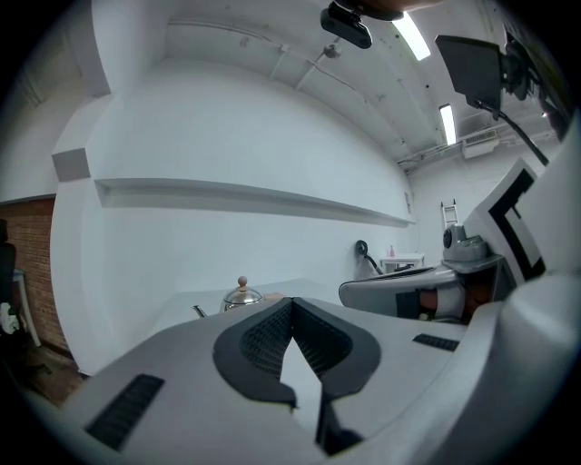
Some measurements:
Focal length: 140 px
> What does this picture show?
A wide-angle view from a gripper with dark jaws, facing a metal kettle with a wooden knob in a white-walled room.
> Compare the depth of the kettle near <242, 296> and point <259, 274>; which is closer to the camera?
the kettle near <242, 296>
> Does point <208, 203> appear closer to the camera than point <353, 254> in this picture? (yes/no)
yes
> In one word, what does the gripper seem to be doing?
Reaching
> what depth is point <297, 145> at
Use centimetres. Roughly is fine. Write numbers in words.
one hundred sixteen centimetres
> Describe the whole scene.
A gripper with dark, textured jaws reaches forward in a white room, with a shiny kettle just beyond it. Pale equipment stands on the right, and part of a brick wall shows on the left. Bright strip lights and pipes run along the white ceiling.
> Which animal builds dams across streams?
The beaver
